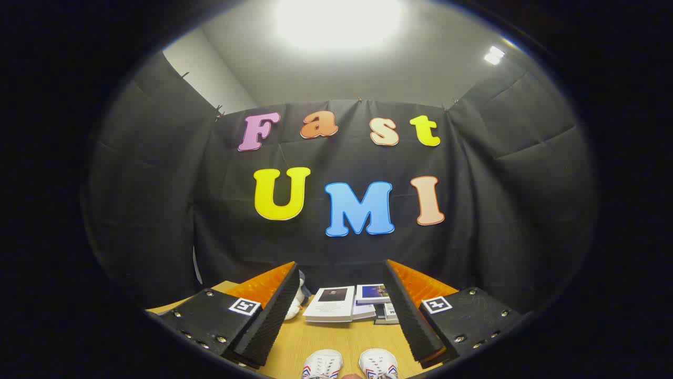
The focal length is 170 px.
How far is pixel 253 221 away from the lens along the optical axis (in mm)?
885

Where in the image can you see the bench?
(326, 342)

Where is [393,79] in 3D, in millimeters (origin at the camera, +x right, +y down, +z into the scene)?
(759, -1938, 1867)

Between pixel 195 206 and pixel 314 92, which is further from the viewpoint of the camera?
pixel 314 92

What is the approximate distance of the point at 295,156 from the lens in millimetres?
986

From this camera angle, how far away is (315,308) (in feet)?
1.617

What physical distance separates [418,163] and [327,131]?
614 mm

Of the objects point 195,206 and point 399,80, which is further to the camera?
point 399,80

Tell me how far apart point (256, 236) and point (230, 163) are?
0.584 metres

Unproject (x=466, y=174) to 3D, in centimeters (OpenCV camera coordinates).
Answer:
(74.2, -14.8, 82.6)

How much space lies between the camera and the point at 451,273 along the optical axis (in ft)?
2.431

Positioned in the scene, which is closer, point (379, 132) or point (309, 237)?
point (309, 237)

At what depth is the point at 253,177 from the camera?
94.9cm

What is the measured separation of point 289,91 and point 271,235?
265.7 cm

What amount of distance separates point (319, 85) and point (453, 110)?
2083 mm

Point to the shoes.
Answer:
(378, 363)

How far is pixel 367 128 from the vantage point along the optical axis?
1.027 m

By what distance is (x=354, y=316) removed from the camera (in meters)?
0.464

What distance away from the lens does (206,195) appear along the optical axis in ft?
2.943
